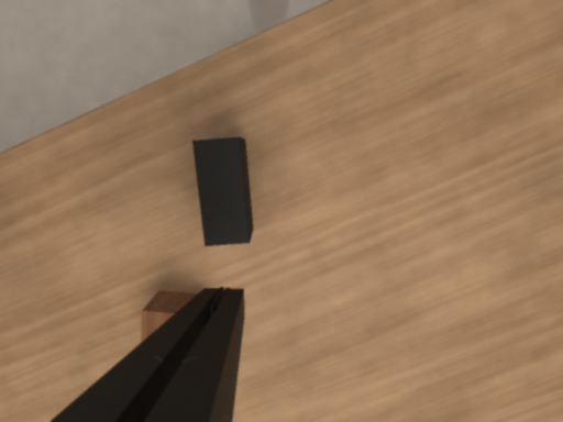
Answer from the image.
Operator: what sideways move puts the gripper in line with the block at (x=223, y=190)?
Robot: Roughly 0.008 m to the left for the block at (x=223, y=190).
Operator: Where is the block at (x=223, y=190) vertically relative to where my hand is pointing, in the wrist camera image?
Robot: Move 0.050 m up.
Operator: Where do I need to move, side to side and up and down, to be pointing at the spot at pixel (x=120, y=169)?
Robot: 0.086 m to the left and 0.061 m up should do it.
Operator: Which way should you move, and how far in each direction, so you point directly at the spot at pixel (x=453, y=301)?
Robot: I'd say 0.158 m to the right and 0.040 m down.
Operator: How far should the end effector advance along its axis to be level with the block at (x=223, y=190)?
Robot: 0.042 m ahead.
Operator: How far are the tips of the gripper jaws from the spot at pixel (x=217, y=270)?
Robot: The fingertips are 0.084 m from the spot at pixel (x=217, y=270).
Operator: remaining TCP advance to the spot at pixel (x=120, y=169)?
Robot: 0.076 m from the fingertips.
